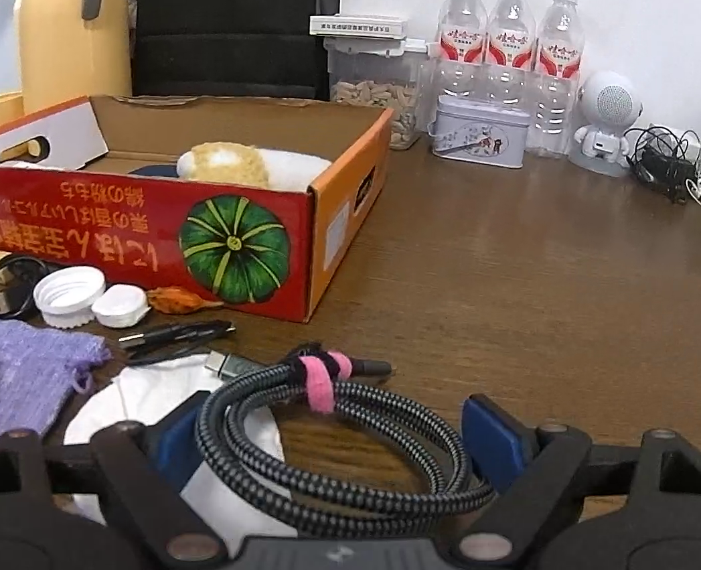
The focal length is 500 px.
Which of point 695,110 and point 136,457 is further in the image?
point 695,110

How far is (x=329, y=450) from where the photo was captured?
17.6cm

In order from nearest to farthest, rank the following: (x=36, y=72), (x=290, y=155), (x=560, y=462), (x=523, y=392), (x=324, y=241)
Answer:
(x=560, y=462), (x=523, y=392), (x=324, y=241), (x=290, y=155), (x=36, y=72)

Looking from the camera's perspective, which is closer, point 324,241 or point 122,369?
point 122,369

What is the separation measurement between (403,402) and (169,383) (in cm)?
9.1

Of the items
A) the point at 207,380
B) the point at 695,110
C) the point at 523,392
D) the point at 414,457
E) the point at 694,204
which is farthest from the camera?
the point at 695,110

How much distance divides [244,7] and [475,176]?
0.336 meters

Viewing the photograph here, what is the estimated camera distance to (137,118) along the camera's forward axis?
1.494 ft

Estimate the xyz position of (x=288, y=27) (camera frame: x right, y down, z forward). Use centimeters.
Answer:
(-7.1, -29.7, 51.9)

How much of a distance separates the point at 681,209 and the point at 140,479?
0.597 metres

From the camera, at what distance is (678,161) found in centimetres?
51.8

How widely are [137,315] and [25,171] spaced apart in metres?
0.116

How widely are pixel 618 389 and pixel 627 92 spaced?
46.4cm

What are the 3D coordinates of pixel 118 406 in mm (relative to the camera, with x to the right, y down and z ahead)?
(-86, 46, 168)

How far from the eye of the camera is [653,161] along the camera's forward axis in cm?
54.4

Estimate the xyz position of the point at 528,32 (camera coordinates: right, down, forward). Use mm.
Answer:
(223, -314, 536)

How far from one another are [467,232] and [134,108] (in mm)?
347

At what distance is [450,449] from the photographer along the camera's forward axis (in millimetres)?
144

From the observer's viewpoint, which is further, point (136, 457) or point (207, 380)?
point (207, 380)

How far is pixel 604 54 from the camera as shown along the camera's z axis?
55.4 cm

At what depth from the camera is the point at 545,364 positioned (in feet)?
0.767

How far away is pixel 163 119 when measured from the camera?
0.450 metres

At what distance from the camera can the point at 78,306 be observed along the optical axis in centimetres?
22.5
